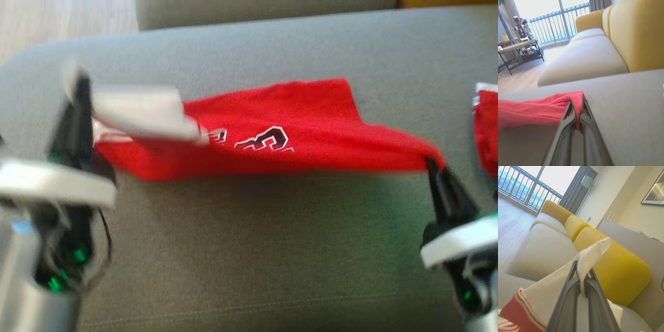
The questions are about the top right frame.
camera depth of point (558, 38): 157 inches
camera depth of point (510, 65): 108 inches
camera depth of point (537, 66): 89 inches
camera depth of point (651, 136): 8 inches
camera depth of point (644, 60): 22 inches
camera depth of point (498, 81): 79 inches
